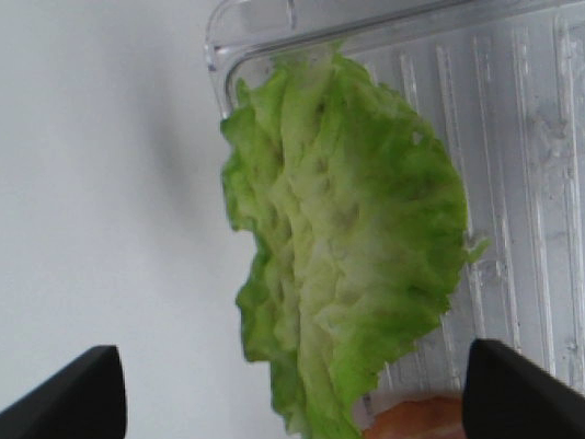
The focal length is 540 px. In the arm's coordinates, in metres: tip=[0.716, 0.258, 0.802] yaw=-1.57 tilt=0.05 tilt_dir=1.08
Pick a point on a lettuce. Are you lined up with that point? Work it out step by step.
Lettuce: at (345, 263)
Spot straight below the gripper: (292, 380)
Offset right in the image ~ 0.015 m
Offset up in the image ~ 0.008 m
Image right, in the arm's axes = (cos(yaw), sin(yaw)) = (cos(-1.57), sin(-1.57)) = (0.001, -1.000)
Image up, in the arm's axes = (-sin(yaw), cos(yaw)) = (1.000, 0.001)
Move = offset right * image right + offset up * image up = 0.015 * (0.001, -1.000) + 0.008 * (1.000, 0.001) = (0.008, -0.015) m
New position = tip + move = (0.716, 0.258) + (0.008, -0.015) = (0.724, 0.243) m
Distance to move = sqrt(0.008**2 + (-0.015)**2) = 0.017 m
Lined up (within 0.02 m)? 0.017 < 0.02, so yes
